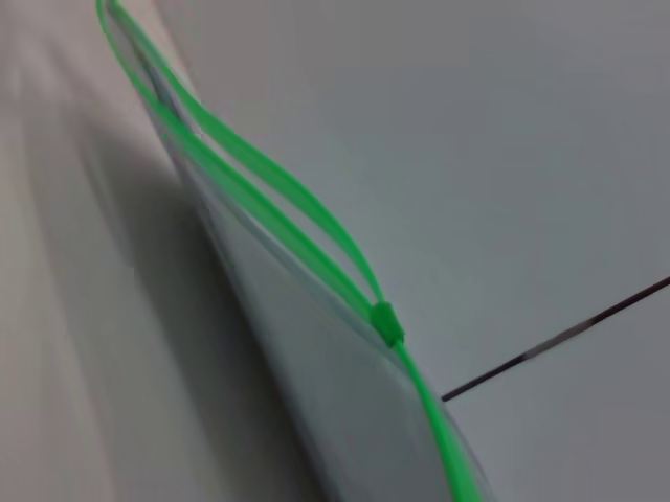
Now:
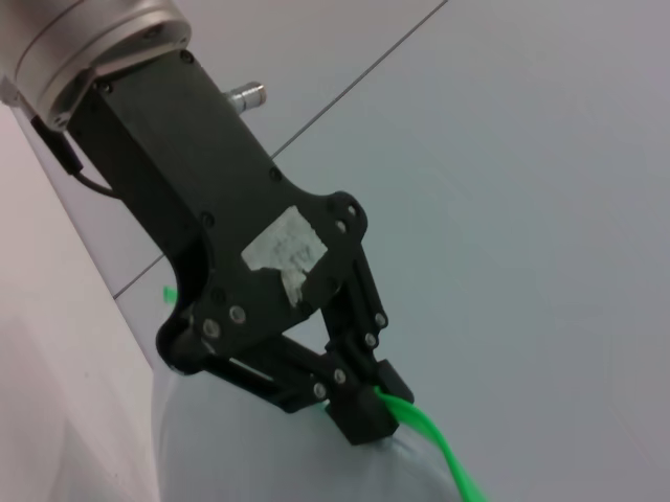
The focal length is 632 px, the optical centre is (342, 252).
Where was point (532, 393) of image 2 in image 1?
[601, 122]
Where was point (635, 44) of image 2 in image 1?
out of view
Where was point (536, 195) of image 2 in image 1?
out of view
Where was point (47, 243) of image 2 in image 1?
out of view
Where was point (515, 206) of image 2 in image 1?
out of view
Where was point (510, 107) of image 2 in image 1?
out of view
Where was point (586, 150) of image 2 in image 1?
out of view
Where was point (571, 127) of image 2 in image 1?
out of view
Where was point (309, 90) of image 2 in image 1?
out of view
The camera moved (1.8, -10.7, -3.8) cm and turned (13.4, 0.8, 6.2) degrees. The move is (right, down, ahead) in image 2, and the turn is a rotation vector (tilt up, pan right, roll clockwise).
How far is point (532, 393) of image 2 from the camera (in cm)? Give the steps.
In image 1: (601, 122)
Lens distortion: small
Without the rotation = (601, 122) rotated by (-13.4, -0.8, -6.2) degrees = (577, 246)
Parallax in y = 246 - 393 = -147 px
Pixels from centre = 246 - 252 = -6 px
Depth = (focal length * move down - pixels from centre * move ahead) / parallax = (632 * (-10.7) - (-6) * (-3.8)) / (-147) = (-6762.4 - 22.8) / (-147) = -6785.2 / (-147) = 46.2 cm
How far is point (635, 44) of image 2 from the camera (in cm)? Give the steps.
In image 1: out of view, so can't triangulate
Depth ≈ 51.8 cm
